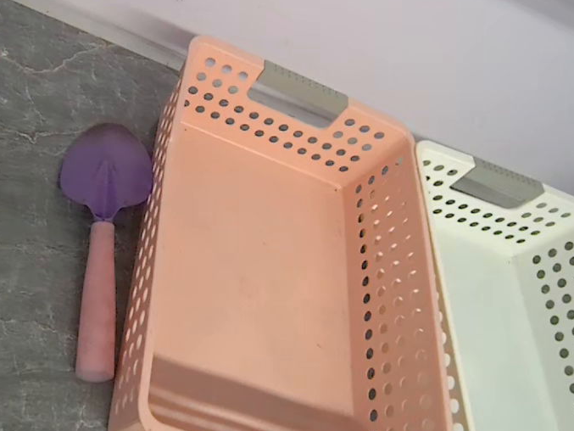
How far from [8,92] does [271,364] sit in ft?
0.950

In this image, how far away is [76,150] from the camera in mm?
427

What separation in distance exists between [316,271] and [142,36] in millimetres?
271

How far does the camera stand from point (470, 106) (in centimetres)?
65.9

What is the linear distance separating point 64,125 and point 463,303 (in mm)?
397

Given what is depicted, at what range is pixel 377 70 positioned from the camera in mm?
614

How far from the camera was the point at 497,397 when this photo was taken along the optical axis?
1.884ft

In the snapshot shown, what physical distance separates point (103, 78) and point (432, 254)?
298mm

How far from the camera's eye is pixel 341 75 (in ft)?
2.019

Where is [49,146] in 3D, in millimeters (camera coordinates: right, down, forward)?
(-187, -52, 425)

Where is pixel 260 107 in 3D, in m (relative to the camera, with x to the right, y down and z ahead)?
(-0.026, -0.087, 0.506)

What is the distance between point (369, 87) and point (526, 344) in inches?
10.58

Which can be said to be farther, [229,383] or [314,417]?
[314,417]

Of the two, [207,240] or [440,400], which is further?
[207,240]

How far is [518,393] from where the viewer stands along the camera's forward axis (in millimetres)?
590

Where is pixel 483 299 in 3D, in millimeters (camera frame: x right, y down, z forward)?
(172, 73, 622)

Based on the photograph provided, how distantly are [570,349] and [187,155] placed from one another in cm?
37.6

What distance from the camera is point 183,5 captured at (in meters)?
0.536

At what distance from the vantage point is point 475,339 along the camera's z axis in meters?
0.591

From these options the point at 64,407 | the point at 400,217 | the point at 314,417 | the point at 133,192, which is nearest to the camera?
the point at 64,407

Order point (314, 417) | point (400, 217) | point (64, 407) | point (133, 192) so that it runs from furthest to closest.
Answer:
1. point (400, 217)
2. point (314, 417)
3. point (133, 192)
4. point (64, 407)

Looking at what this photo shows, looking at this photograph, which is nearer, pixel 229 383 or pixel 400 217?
pixel 229 383

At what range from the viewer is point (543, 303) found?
25.19 inches
